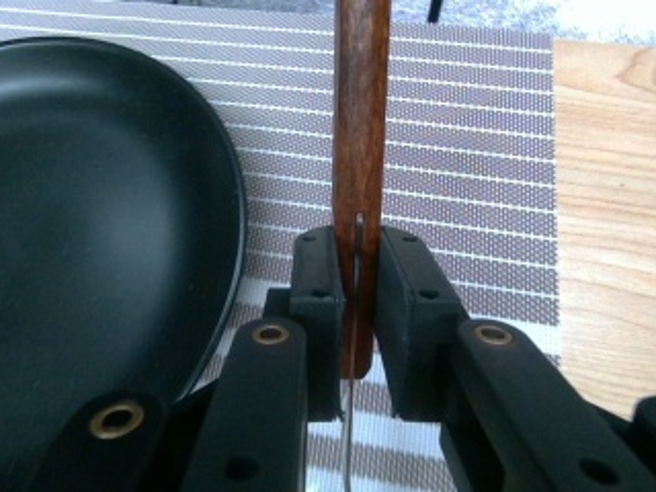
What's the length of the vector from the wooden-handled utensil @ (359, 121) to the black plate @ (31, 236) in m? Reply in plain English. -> Straight-line distance, the wooden-handled utensil @ (359, 121) to the black plate @ (31, 236): 0.172 m.
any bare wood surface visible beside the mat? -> Yes, on the right side.
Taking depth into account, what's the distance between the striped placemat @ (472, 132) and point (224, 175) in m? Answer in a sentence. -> Taking depth into account, the striped placemat @ (472, 132) and point (224, 175) are 0.114 m apart.
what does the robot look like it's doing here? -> It seems to be picking up or placing a utensil next to a plate, maybe setting a table.
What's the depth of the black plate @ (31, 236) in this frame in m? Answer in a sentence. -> Looking through the camera, the black plate @ (31, 236) is about 0.190 m away.
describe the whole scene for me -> A black gripper is closed around a brown wooden handle with a thin metal part running down from it. A dark round plate is on the left, on a grey and white striped placemat. Light wood surface shows on the right.
